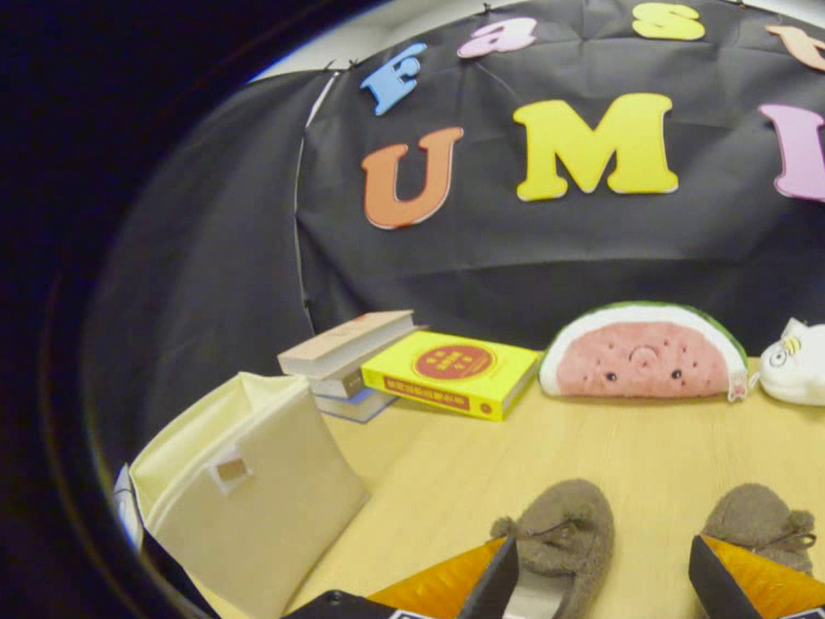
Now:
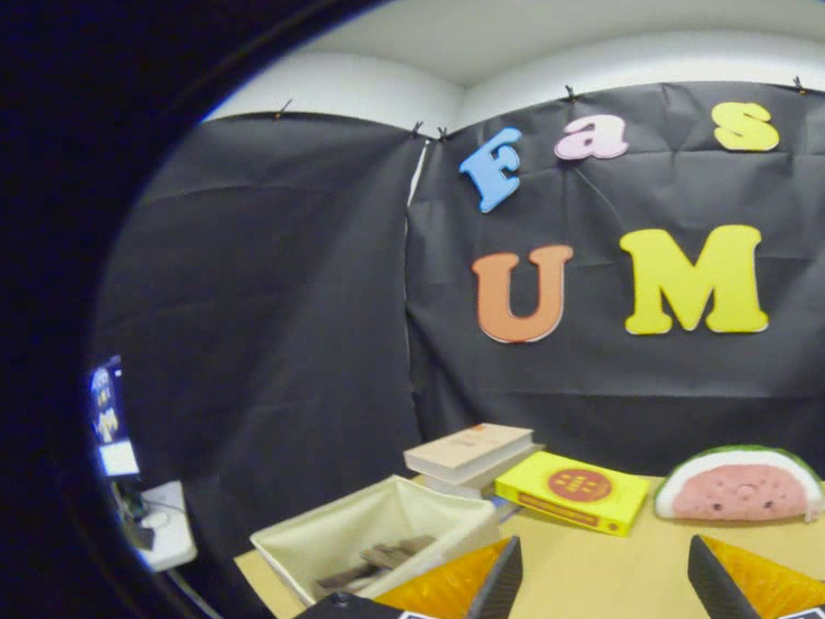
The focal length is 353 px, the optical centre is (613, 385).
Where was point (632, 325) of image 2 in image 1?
[523, 192]
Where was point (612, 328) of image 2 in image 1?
[502, 197]
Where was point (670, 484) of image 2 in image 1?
[553, 349]
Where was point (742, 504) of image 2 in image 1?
[642, 373]
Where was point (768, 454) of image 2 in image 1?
[673, 311]
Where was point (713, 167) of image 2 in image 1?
[625, 50]
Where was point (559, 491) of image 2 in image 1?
[427, 371]
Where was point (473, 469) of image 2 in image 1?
[339, 360]
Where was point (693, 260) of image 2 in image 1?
[593, 125]
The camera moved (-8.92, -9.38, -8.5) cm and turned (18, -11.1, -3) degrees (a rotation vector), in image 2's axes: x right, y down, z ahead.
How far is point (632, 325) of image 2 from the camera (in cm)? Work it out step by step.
In image 1: (523, 192)
Lens distortion: too large to triangulate
Estimated depth ≈ 87.9 cm
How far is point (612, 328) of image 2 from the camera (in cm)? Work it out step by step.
In image 1: (502, 197)
Lens distortion: too large to triangulate
Estimated depth ≈ 89.5 cm
